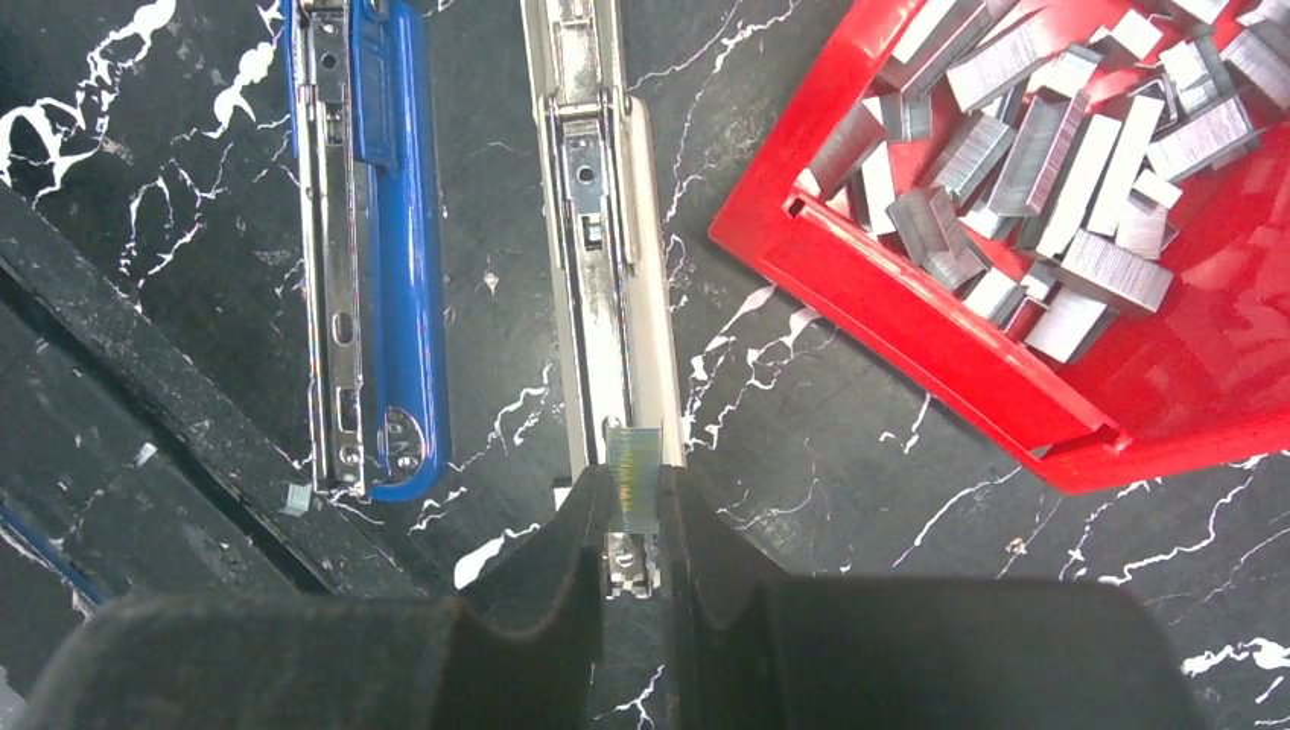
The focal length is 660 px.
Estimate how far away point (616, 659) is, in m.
0.230
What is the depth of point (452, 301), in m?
0.210
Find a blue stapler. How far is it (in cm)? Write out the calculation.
Position in the image: (356, 38)
Endpoints: (304, 252), (436, 243)
Size in pixels = sqrt((436 - 304)^2 + (252 - 243)^2) = 132 px
Physical size ≈ 3.7 cm
Distance = focal length * physical size / size in pixels = 660 * 3.7 / 132 = 18.5 cm
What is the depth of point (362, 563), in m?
0.238
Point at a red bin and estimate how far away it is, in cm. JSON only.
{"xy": [1167, 403], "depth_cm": 15.5}
